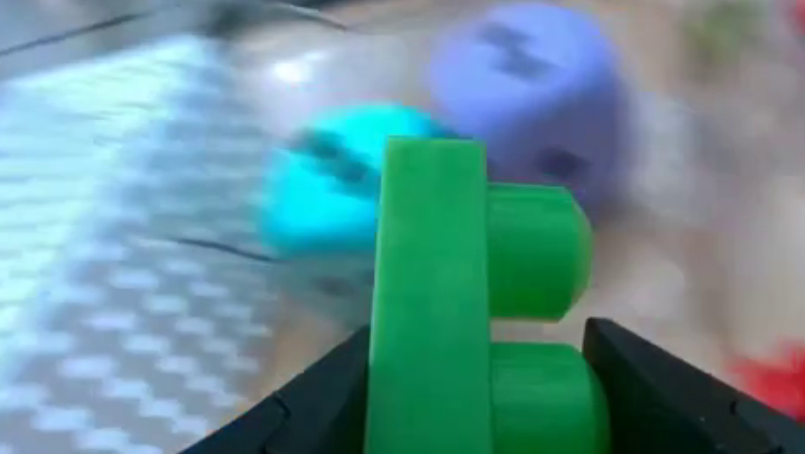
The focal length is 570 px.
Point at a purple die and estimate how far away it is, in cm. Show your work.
Location: (526, 83)
Edges: (432, 60), (627, 126)
Span in pixels = sqrt((627 - 432)^2 + (126 - 60)^2) = 206 px
Physical span ≈ 9.9 cm
Distance from the camera = focal length * physical span / span in pixels = 570 * 9.9 / 206 = 27.4 cm
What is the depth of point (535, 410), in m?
0.087
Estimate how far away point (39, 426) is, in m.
0.191
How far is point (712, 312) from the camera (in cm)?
24.6
